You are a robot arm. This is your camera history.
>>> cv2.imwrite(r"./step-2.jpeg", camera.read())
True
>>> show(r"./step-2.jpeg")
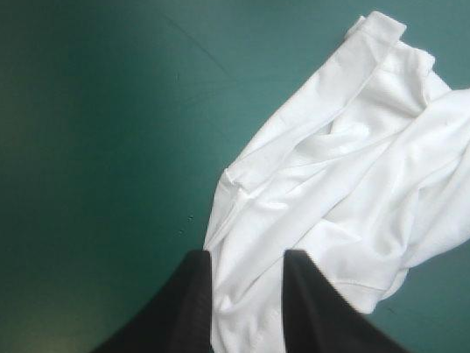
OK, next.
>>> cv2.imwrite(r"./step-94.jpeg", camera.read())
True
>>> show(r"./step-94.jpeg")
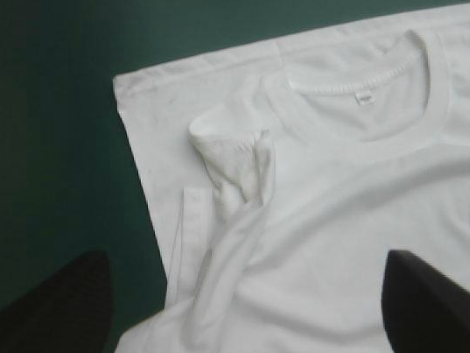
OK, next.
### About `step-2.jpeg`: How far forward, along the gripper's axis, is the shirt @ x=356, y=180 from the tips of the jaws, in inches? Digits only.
9.0

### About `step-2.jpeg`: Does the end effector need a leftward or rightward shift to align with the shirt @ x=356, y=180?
right

